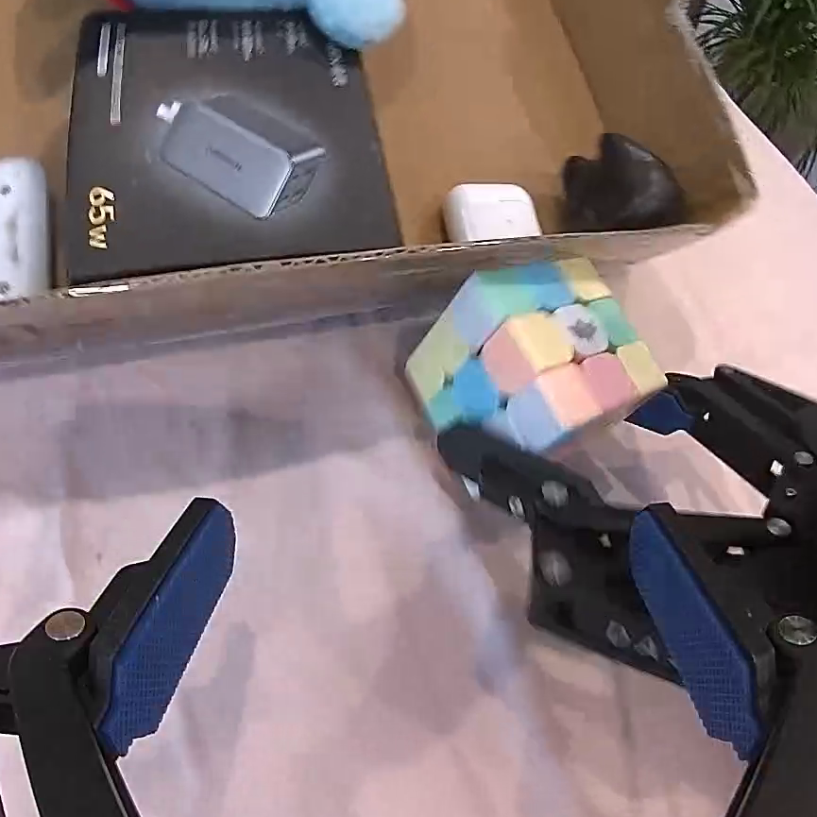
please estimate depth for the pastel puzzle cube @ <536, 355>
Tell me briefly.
Roughly 6.9 inches from the viewpoint.
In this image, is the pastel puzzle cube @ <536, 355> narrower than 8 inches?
Yes
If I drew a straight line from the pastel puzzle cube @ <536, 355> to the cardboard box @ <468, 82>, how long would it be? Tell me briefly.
Estimated: 7.0 inches.
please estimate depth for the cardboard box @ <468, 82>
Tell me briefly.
The cardboard box @ <468, 82> sits about 11.1 inches away.
